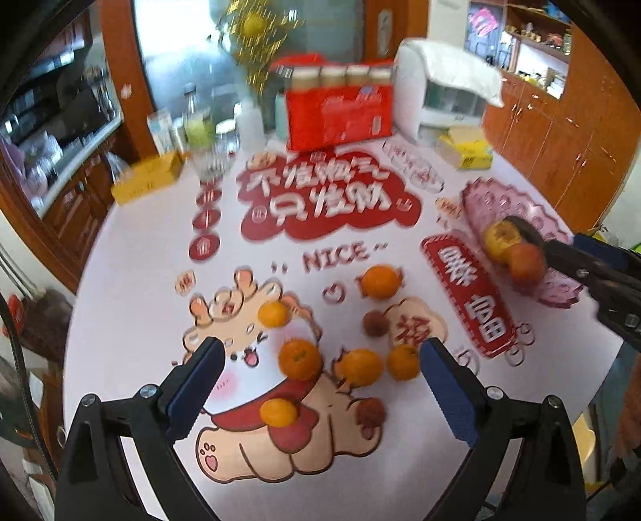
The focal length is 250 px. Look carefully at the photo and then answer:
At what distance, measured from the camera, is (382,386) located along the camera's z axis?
239 mm

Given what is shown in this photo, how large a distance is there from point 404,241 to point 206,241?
0.309 meters

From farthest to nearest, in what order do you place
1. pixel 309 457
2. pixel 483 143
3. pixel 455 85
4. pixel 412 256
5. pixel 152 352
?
pixel 483 143 → pixel 455 85 → pixel 412 256 → pixel 152 352 → pixel 309 457

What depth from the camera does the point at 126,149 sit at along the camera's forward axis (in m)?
0.554

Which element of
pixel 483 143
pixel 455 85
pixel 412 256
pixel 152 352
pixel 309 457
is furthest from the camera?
pixel 483 143

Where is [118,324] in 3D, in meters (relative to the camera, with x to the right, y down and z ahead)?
(-0.303, 0.080, 0.276)

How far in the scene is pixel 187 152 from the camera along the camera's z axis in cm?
50.9

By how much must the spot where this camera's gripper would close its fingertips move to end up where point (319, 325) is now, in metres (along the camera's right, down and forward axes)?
(0.001, 0.028, 0.151)

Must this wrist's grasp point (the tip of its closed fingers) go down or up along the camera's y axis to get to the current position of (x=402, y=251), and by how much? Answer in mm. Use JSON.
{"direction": "up", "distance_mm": 64}

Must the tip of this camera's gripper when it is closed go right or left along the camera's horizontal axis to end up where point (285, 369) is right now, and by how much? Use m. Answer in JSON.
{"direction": "left", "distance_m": 0.033}

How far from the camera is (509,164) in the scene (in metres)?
0.541

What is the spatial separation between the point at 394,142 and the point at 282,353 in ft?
1.882

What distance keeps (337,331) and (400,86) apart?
61.0cm

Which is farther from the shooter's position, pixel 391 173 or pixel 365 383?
pixel 391 173

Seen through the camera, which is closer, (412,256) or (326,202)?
(412,256)

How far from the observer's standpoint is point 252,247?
0.352 meters

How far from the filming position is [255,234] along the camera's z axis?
367mm

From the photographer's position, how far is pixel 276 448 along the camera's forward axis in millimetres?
201

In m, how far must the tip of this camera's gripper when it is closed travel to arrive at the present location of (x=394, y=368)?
0.137

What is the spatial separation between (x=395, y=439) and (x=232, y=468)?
173mm

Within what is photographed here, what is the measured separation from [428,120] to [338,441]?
649 millimetres

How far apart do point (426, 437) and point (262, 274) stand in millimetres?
285

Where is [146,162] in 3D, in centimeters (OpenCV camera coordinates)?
(-43.7, -27.8, 46.7)

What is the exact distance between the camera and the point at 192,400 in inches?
2.94

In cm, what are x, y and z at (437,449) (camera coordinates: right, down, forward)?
(12.7, 19.1, 19.1)

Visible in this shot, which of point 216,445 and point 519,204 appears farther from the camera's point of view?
point 519,204

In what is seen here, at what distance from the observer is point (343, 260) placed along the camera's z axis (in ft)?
1.102
